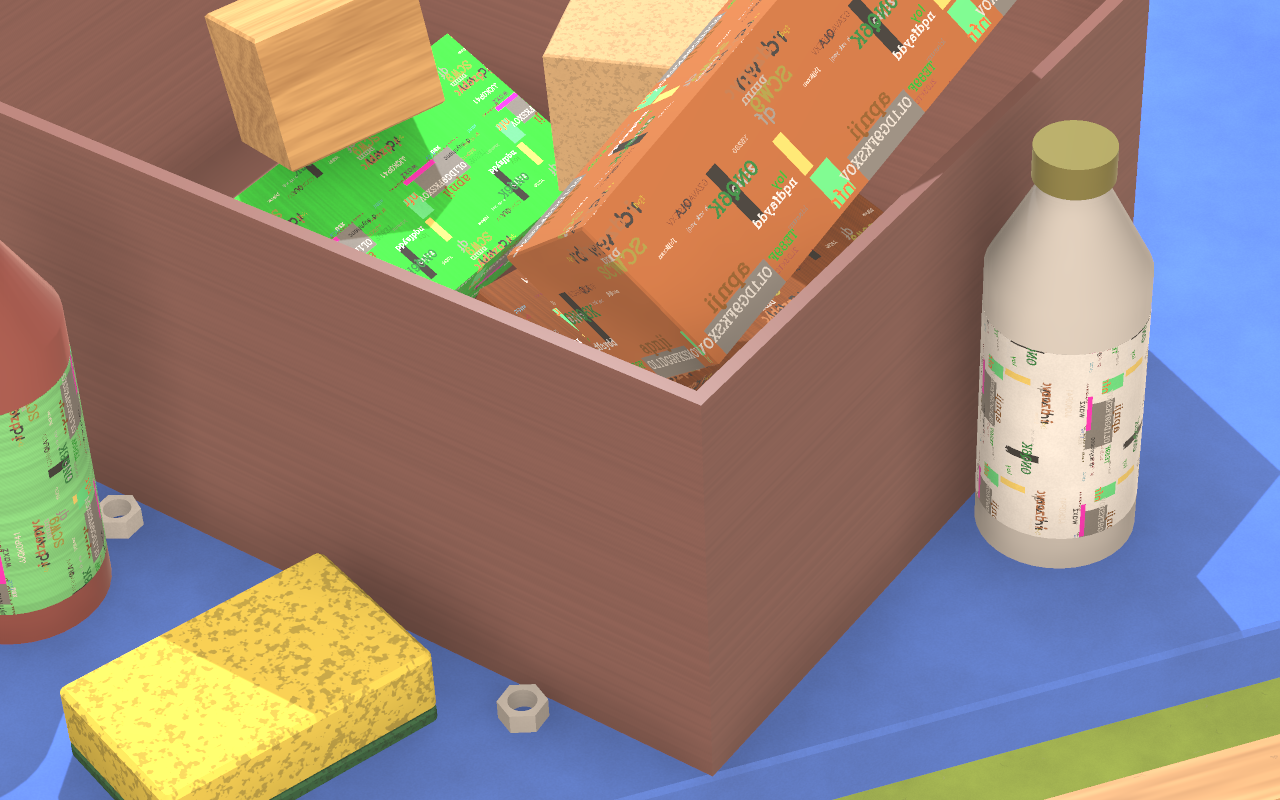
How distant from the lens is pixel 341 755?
3.839 ft

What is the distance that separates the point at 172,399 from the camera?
48.78 inches

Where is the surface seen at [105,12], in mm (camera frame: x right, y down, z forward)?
(-220, -160, 1371)

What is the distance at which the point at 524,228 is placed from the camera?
53.73 inches

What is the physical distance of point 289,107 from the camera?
131.1 centimetres

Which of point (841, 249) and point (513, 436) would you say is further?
point (841, 249)

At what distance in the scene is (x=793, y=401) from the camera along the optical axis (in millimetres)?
1116

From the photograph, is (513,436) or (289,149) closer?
(513,436)

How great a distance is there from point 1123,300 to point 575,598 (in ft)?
0.721

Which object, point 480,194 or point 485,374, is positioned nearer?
point 485,374

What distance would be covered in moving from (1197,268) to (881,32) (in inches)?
11.39

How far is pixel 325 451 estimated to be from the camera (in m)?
1.199

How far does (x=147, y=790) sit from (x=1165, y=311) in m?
0.477

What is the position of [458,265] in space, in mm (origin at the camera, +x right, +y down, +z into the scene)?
(-73, -54, 1343)

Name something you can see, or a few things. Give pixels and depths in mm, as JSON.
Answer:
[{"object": "bottle", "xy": [1063, 359], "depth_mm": 1181}, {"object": "sponge", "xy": [254, 695], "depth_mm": 1161}]

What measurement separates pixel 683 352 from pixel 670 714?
13.6 cm

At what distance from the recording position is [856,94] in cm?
113.8

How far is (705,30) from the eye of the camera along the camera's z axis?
118.5cm
